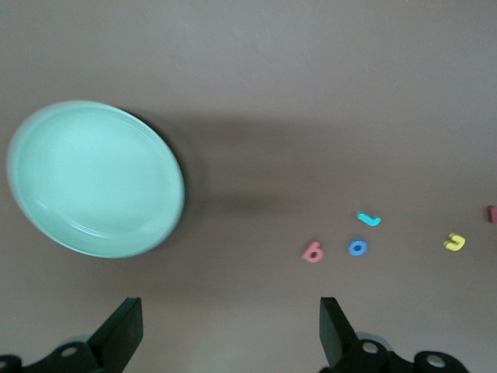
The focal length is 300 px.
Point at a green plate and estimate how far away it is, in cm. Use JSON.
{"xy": [95, 179], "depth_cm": 38.1}
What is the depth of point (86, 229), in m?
0.40
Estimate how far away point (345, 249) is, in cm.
44.4
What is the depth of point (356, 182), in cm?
40.7
